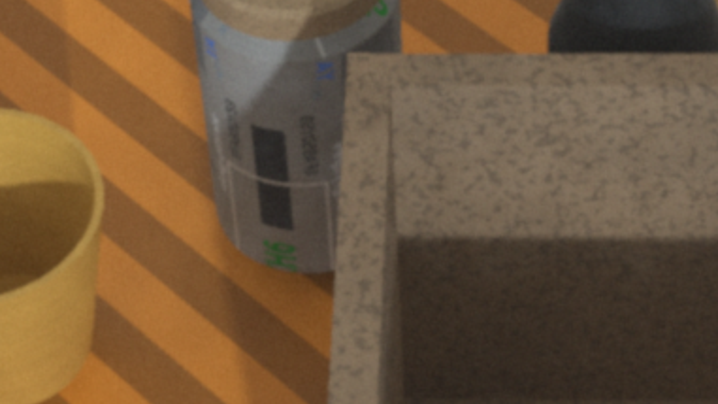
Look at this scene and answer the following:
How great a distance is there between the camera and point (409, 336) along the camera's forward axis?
900mm

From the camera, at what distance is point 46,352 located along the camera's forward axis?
912 mm

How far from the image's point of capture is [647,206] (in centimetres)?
84.1

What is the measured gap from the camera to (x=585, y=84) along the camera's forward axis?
0.798 metres
